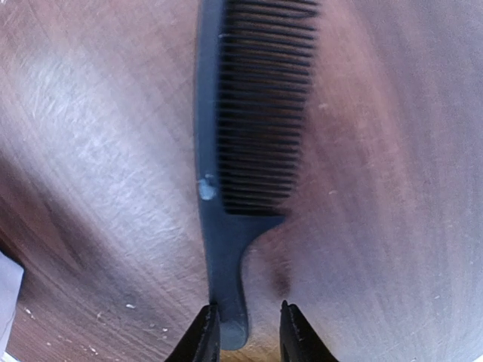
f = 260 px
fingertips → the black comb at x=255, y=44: 94 millimeters
